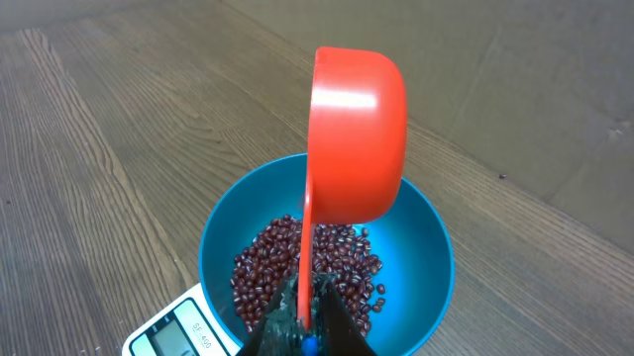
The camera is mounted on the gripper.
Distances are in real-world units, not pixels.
How far is pixel [369, 19] located from pixel [330, 75]? Answer: My estimate is 43.5 cm.
Along the camera's optical axis, how much farther is pixel [265, 25] than pixel [369, 19]? Answer: 22.7 cm behind.
Need to know the nearer one: pixel [260, 26] or pixel [211, 101]. Answer: Pixel [211, 101], I think.
